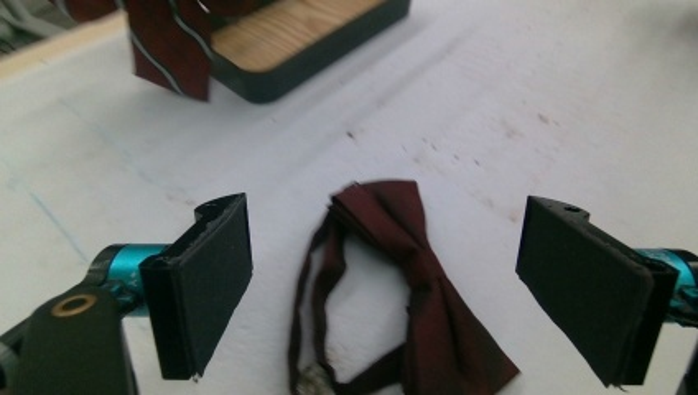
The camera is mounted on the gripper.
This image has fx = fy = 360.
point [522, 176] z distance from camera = 234mm
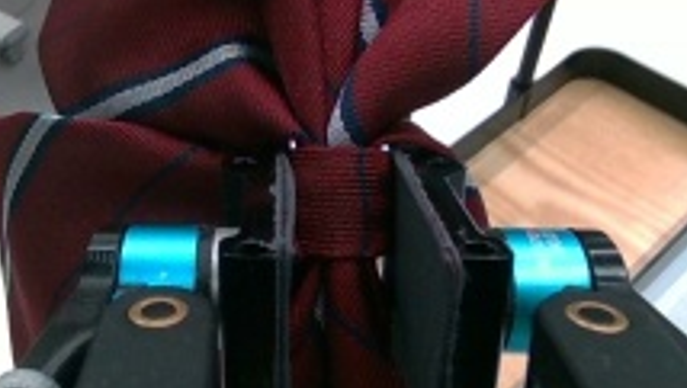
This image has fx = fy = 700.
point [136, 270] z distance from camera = 80mm
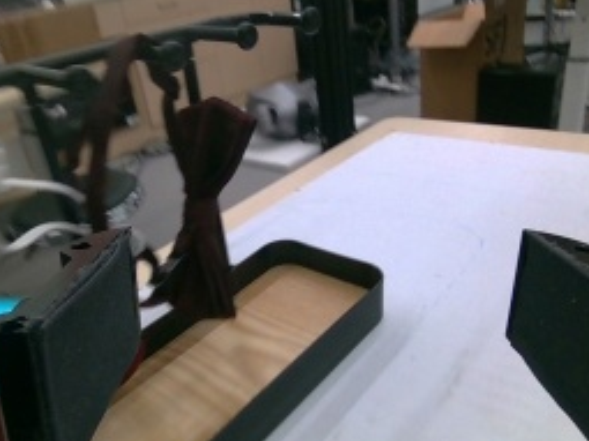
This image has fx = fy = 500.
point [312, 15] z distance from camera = 267mm
